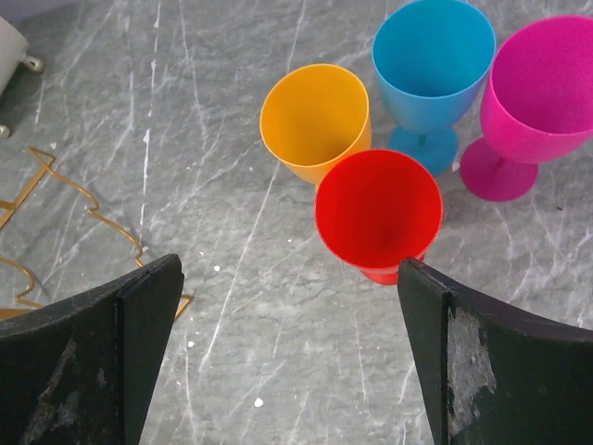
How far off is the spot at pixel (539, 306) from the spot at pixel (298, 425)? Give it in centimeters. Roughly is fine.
That's roughly 27 cm.

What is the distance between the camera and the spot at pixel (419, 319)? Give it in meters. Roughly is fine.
Around 0.12 m.

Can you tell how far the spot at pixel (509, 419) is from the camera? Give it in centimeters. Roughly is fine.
About 7 cm.

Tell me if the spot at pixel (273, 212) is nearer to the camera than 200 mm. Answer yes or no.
No

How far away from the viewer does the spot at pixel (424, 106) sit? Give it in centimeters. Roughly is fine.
It's 26 cm away.

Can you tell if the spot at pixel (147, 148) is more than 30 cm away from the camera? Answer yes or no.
Yes

